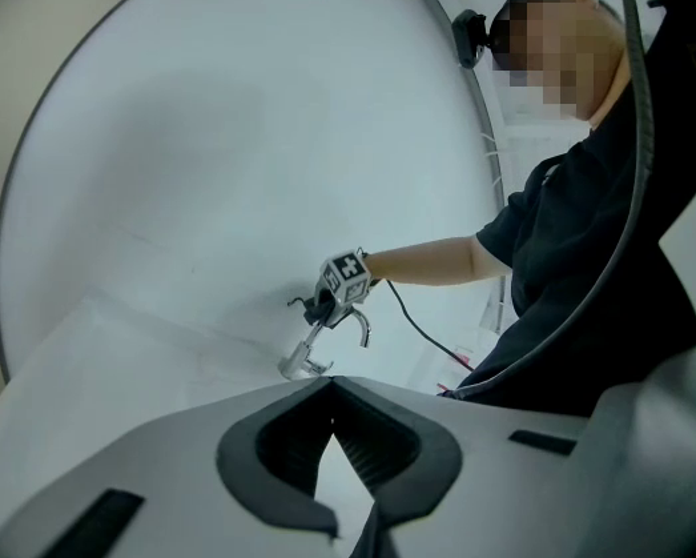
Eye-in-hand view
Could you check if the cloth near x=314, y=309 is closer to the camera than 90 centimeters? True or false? True.
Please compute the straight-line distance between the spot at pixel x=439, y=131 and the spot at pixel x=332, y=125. 73.4 centimeters.
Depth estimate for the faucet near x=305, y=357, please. 53.1 centimeters.
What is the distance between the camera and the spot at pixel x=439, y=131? 86.9 centimeters.
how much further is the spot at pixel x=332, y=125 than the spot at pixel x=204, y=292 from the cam 10.8 centimeters.
